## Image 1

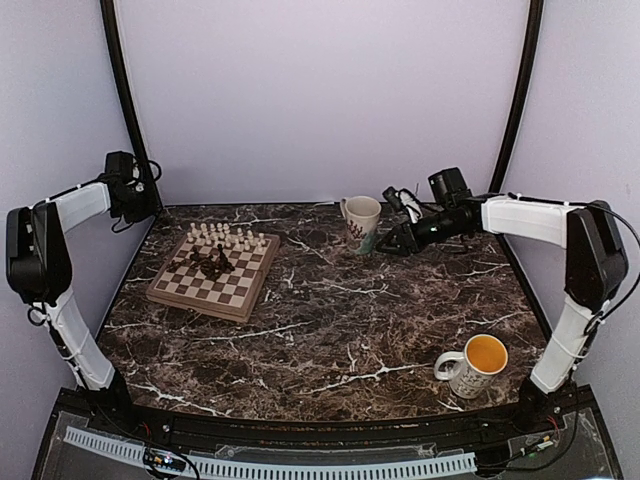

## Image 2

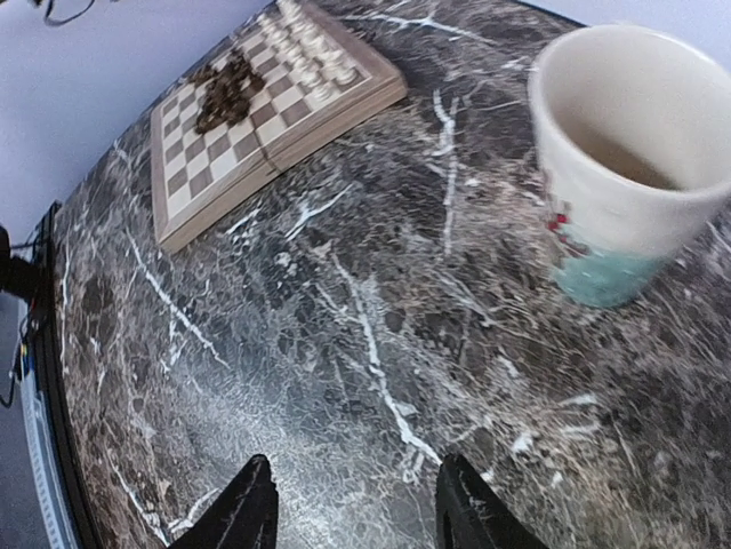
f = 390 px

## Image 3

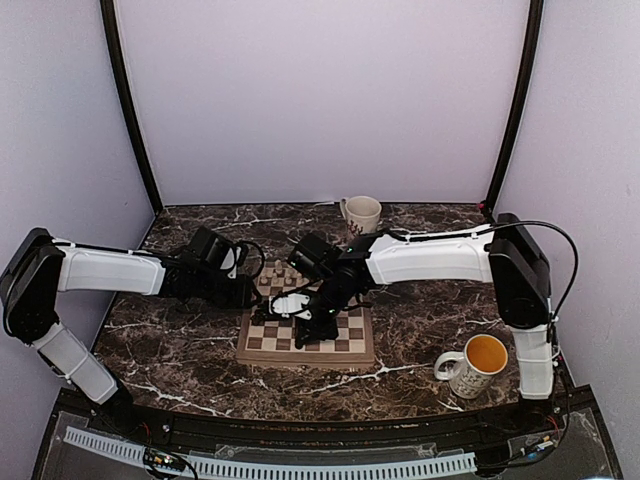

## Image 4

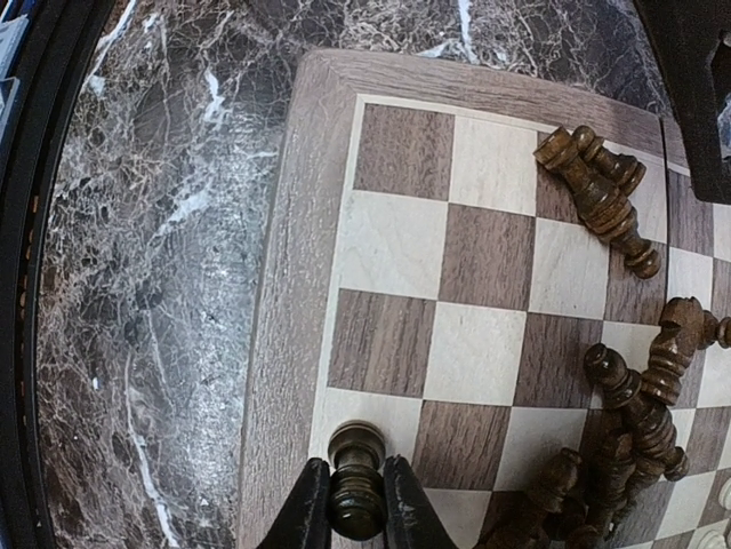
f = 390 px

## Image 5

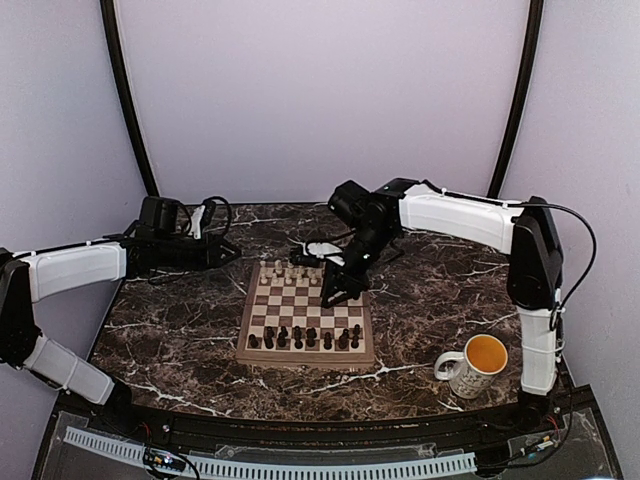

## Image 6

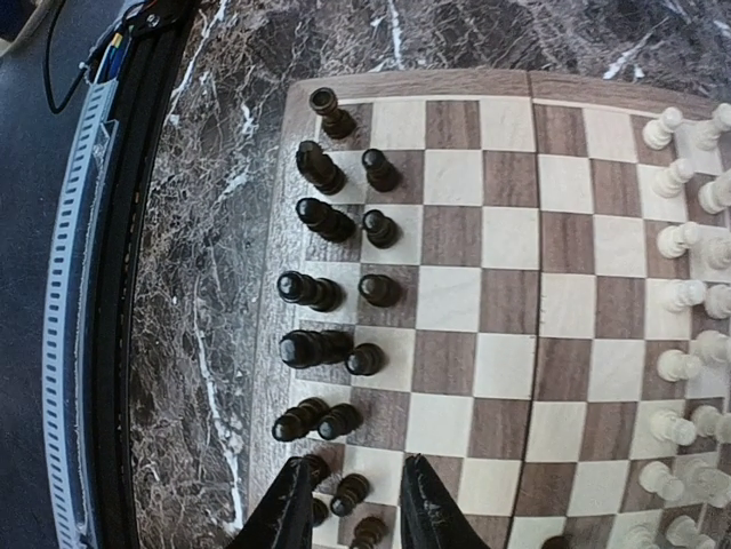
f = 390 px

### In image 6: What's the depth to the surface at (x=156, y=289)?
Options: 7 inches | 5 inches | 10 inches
10 inches

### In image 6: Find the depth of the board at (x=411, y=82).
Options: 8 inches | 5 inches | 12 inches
8 inches

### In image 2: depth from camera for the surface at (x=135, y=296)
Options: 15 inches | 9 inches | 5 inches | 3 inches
15 inches

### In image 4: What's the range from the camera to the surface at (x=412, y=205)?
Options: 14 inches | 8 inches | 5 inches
5 inches

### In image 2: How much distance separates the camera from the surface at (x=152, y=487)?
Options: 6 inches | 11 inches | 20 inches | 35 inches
11 inches

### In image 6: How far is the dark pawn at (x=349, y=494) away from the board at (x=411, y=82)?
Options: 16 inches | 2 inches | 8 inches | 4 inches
8 inches

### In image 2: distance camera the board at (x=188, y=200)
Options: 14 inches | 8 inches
14 inches

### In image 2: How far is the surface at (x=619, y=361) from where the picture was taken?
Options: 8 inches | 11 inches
8 inches

